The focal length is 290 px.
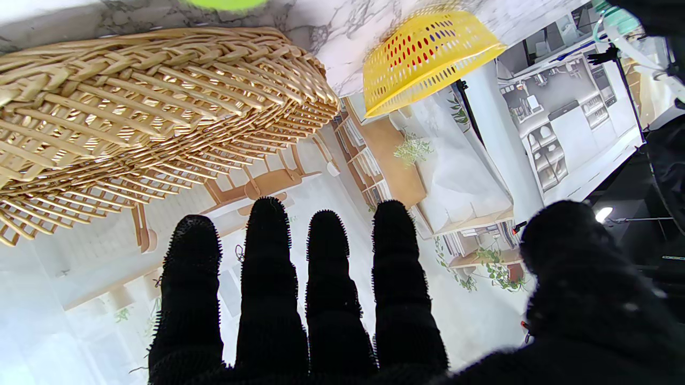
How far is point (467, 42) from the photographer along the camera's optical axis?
0.316 metres

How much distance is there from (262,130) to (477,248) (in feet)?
3.615

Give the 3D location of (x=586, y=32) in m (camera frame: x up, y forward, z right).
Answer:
(1.166, 2.049, 1.794)

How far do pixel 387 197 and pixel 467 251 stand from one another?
425 millimetres

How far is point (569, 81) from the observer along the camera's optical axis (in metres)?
2.637

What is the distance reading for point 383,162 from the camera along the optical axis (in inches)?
41.40

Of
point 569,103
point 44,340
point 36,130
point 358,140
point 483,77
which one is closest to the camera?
point 36,130

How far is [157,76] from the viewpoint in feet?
0.516

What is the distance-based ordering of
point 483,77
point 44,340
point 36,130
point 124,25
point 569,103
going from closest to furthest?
point 36,130, point 124,25, point 44,340, point 483,77, point 569,103

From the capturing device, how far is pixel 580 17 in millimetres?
2031

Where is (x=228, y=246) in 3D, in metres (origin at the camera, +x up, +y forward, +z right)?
(-0.111, 0.646, -0.235)

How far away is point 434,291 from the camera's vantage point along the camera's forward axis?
3.362ft

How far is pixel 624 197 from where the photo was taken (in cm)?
323.4

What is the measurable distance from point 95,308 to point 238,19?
578 millimetres

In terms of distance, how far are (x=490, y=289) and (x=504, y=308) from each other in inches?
4.44

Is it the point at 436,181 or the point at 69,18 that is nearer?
the point at 69,18

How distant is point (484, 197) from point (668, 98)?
5144 mm

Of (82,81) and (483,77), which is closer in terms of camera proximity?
(82,81)

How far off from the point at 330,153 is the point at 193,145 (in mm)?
637

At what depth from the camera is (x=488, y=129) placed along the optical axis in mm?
1883

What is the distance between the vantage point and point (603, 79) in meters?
3.001

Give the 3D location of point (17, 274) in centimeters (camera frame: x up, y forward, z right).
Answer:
(-13.2, 47.8, -53.1)
